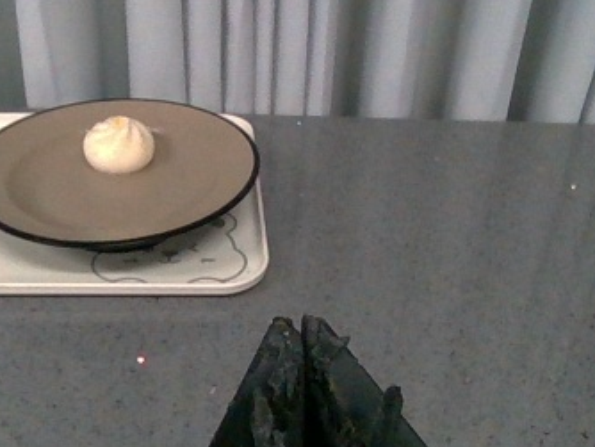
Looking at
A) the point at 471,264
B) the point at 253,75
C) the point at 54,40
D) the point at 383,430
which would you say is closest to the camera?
the point at 383,430

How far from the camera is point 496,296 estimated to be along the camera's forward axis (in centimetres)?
51.6

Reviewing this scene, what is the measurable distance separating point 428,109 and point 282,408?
2.412 ft

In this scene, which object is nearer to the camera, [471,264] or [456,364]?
[456,364]

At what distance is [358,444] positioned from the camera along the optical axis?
75 mm

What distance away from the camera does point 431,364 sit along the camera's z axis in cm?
45.3

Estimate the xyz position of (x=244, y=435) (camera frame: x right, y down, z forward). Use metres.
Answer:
(-0.006, 0.022, 0.075)

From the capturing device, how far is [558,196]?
2.107 feet

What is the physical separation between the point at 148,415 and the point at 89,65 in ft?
1.457

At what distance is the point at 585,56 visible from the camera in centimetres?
73.7

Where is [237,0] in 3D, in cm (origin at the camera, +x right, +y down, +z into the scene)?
(-5.7, -21.2, 66.2)

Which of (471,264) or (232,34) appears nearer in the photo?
(471,264)

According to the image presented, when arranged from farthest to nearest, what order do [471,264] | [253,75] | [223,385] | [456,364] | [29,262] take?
[253,75]
[471,264]
[29,262]
[456,364]
[223,385]

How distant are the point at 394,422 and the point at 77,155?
0.554m

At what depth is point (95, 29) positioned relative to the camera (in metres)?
0.700

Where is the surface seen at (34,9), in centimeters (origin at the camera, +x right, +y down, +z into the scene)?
(-25.3, -20.6, 65.0)

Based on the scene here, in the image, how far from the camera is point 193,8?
0.666 meters

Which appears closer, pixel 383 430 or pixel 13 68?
pixel 383 430

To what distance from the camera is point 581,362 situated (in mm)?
465

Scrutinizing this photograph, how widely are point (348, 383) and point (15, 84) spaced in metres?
0.741

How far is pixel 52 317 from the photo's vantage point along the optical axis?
0.457 meters

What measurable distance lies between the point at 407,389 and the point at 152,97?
42.7 cm

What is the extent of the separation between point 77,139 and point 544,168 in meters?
0.431
